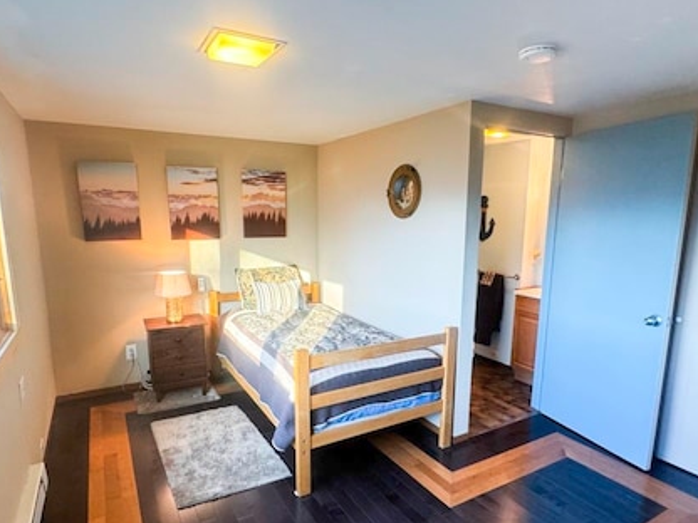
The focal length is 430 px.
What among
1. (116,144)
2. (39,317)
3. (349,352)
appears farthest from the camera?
(116,144)

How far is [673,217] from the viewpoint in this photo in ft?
8.38

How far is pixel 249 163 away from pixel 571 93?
2.72 metres

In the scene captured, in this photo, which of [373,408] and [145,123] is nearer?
[373,408]

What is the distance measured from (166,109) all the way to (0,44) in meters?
1.18

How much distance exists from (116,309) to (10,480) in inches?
80.0

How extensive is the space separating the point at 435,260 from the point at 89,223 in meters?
2.76

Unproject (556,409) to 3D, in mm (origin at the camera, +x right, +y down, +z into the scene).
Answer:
(1572, 1140, 3274)

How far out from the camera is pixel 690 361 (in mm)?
2643

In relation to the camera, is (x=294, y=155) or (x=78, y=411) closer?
(x=78, y=411)

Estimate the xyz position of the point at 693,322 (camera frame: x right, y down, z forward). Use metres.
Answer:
(2.06, 0.38, 2.63)

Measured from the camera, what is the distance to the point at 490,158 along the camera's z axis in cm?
465

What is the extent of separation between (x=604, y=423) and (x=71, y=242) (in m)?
4.21

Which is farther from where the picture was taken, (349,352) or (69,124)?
(69,124)

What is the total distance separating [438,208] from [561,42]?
4.25 ft

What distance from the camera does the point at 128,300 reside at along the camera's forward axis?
12.2 ft

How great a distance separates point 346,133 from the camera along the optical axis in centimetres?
388

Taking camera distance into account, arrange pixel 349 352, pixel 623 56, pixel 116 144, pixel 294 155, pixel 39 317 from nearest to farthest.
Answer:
pixel 623 56 → pixel 349 352 → pixel 39 317 → pixel 116 144 → pixel 294 155

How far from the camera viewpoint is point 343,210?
4.18 m

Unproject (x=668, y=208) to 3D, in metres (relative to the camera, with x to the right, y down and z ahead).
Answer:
(1.85, -0.30, 2.58)

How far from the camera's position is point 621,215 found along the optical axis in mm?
2839

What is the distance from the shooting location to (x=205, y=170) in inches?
154

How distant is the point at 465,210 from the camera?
2.76 metres
